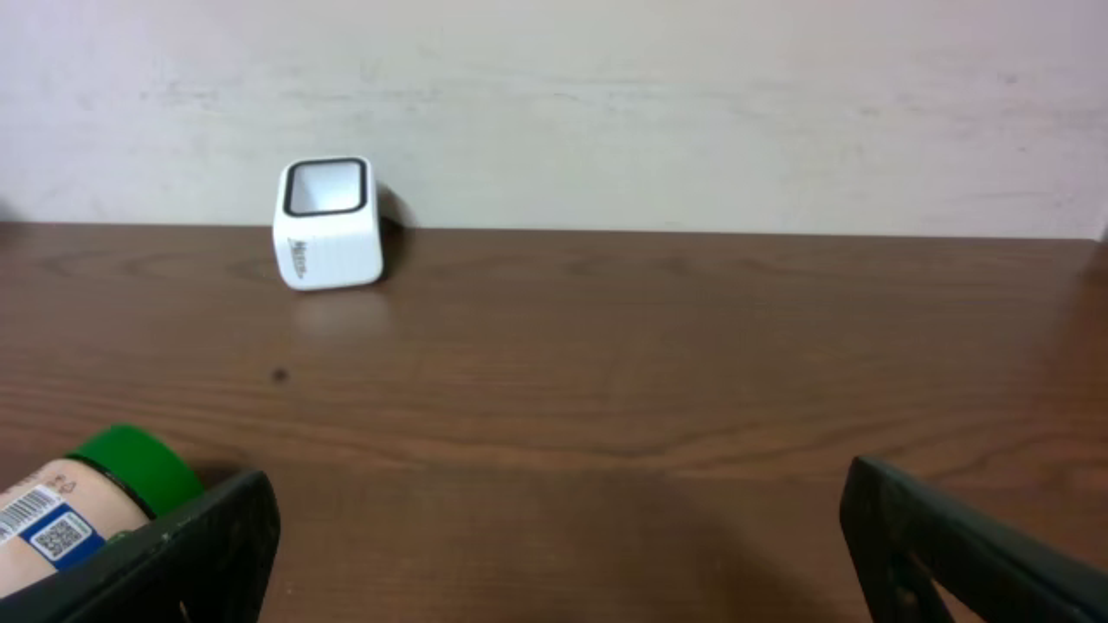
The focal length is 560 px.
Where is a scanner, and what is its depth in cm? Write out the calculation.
Pixel: (328, 220)
Endpoints: (272, 228), (377, 219)
Size in pixels = √((377 - 272)² + (228 - 219)²) = 105 px
Real size ≈ 8.6 cm
Distance = focal length · real size / size in pixels = 560 · 8.6 / 105 = 45.9 cm
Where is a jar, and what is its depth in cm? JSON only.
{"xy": [85, 494], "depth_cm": 22.3}
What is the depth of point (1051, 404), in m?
0.36
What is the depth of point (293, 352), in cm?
41.7
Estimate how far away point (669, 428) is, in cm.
34.5
